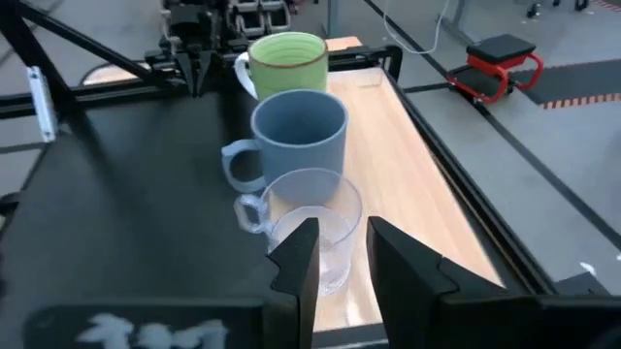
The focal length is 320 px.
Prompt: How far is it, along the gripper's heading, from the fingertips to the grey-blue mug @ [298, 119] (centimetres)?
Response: 22.8 centimetres

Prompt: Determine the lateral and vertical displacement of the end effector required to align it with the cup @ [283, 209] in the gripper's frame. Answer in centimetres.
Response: 3.5 centimetres left, 6.2 centimetres down

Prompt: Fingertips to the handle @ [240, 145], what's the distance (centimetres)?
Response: 18.5 centimetres

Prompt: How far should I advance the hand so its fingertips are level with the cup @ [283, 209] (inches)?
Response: 5.5 inches

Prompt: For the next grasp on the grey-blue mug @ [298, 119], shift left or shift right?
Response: left

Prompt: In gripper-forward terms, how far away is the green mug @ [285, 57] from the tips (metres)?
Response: 0.295 metres

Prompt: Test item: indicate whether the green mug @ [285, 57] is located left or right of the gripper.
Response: left

